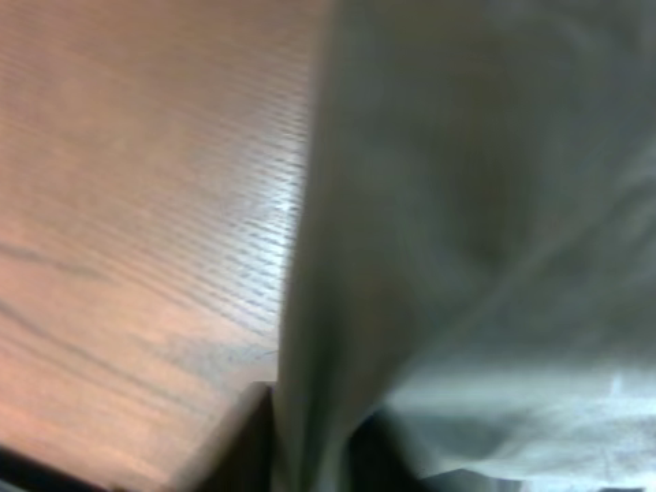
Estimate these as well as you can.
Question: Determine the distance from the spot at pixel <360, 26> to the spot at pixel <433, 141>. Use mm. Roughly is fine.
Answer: 55

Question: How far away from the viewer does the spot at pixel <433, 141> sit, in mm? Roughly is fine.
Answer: 189

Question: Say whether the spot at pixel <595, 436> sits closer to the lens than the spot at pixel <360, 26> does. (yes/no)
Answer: No.

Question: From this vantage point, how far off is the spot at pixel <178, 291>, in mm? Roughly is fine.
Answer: 248

